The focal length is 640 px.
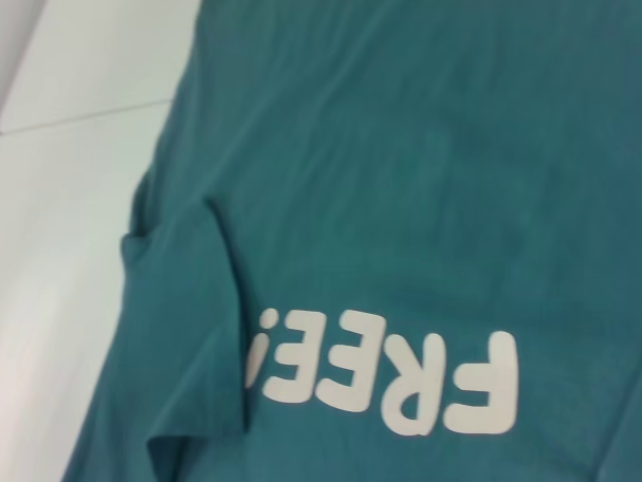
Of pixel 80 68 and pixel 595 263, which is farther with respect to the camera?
pixel 80 68

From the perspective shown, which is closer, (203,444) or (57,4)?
(203,444)

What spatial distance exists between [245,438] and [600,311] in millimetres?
209

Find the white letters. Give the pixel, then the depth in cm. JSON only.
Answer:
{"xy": [395, 385], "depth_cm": 33.0}

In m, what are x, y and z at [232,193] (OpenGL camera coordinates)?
(-0.064, 0.034, -0.465)

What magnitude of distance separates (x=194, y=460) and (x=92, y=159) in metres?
0.34

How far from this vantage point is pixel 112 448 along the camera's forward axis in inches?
17.06

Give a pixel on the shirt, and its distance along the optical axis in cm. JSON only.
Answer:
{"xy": [427, 145], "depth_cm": 37.4}

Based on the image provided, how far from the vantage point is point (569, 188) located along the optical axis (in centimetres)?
31.0

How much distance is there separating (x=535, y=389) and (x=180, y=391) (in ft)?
0.73

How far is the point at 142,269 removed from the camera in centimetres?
48.5

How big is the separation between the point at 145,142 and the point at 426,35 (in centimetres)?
27.5

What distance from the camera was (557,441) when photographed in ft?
0.89

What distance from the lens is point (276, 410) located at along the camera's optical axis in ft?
1.21

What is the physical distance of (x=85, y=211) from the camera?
584 mm

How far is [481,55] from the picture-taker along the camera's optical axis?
37.5 centimetres

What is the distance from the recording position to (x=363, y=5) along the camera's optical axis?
1.500 ft

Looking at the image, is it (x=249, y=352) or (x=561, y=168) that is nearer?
(x=561, y=168)

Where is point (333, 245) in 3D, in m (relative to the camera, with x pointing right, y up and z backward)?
(0.008, -0.003, -0.390)
